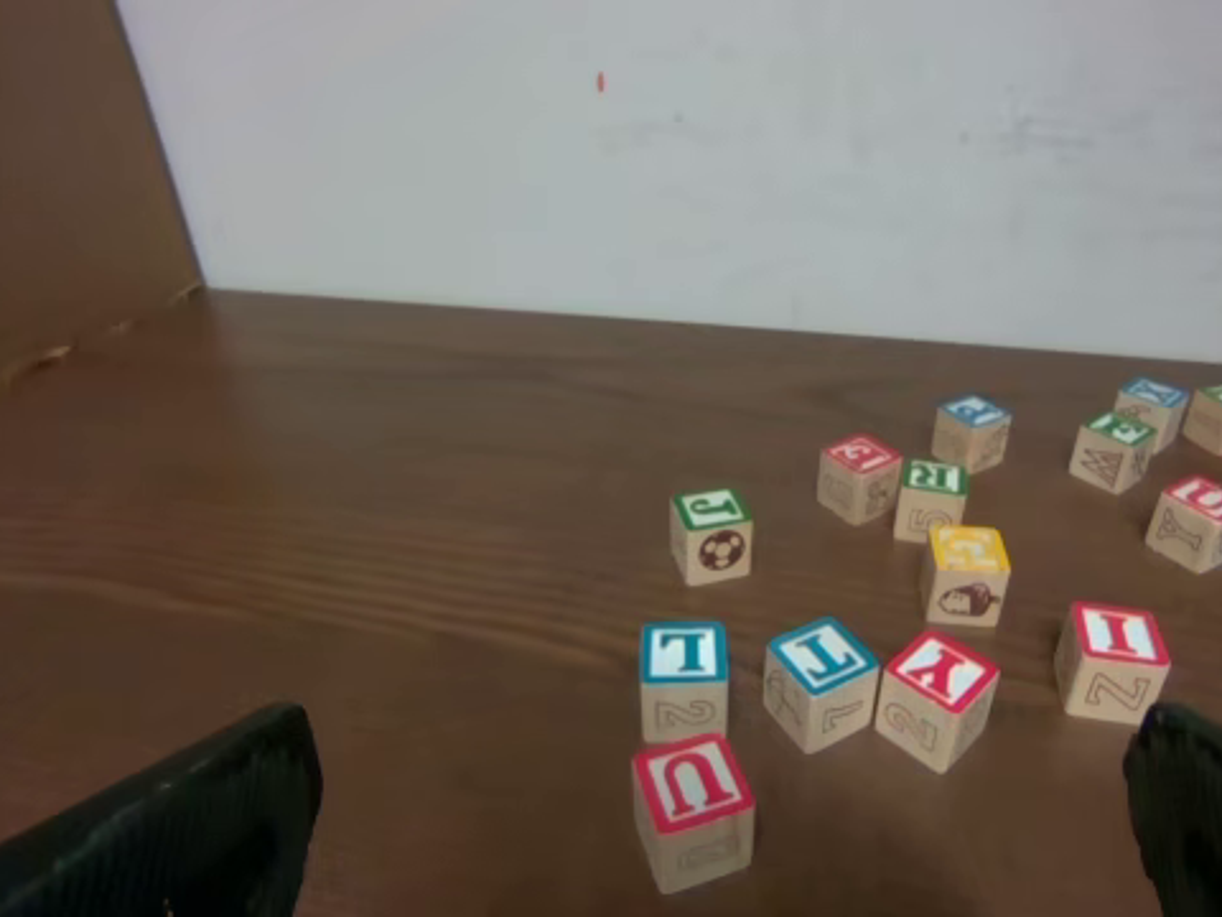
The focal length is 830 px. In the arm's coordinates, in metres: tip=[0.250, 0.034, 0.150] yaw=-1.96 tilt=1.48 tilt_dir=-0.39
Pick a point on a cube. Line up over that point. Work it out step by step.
Cube: at (940, 678)
Spot straight below the gripper: below the image
Error right in the image ≈ 0.082 m
Error up in the image ≈ 0.141 m
Image right, in the arm's axes = (cos(yaw), sin(yaw)) = (cos(-1.96), sin(-1.96)) = (-0.379, -0.925)
Image up, in the arm's axes = (-sin(yaw), cos(yaw)) = (0.925, -0.379)
Move = error right · image right + error up · image up = 0.082 · (-0.379, -0.925) + 0.141 · (0.925, -0.379) = (0.099, -0.129) m
Target = tip + move = (0.250, 0.034) + (0.099, -0.129) = (0.349, -0.095) m
Length of the move = √(0.099² + (-0.129)²) = 0.163 m
Already lined up (within 0.02 m)? 0.163 ≥ 0.02, so no
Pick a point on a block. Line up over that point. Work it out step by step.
Block: at (821, 678)
Spot straight below the gripper: below the image
Error right in the image ≈ 0.041 m
Error up in the image ≈ 0.141 m
Image right, in the arm's axes = (cos(yaw), sin(yaw)) = (cos(-1.96), sin(-1.96)) = (-0.379, -0.925)
Image up, in the arm's axes = (-sin(yaw), cos(yaw)) = (0.925, -0.379)
Move = error right · image right + error up · image up = 0.041 · (-0.379, -0.925) + 0.141 · (0.925, -0.379) = (0.115, -0.091) m
Target = tip + move = (0.250, 0.034) + (0.115, -0.091) = (0.365, -0.057) m
Length of the move = √(0.115² + (-0.091)²) = 0.147 m
Already lined up (within 0.02 m)? 0.147 ≥ 0.02, so no
